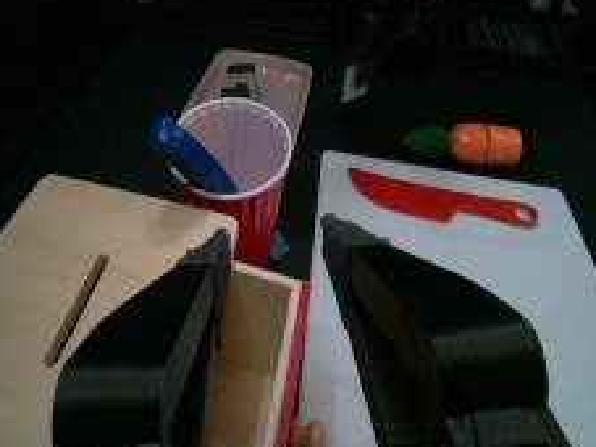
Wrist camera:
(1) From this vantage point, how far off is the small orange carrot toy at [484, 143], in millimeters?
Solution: 444
